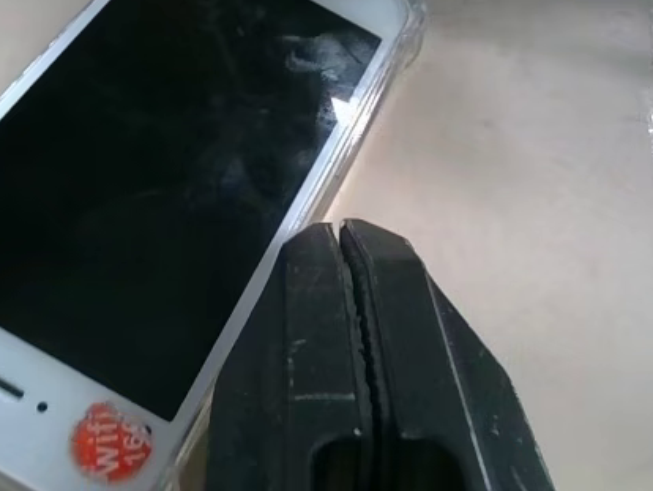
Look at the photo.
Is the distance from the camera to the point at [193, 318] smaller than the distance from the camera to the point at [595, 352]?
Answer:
Yes.
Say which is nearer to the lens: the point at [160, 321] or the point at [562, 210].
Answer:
The point at [160, 321].
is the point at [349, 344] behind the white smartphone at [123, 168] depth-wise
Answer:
No.
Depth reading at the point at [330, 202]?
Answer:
114 millimeters.
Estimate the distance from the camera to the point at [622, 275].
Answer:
122 millimeters.
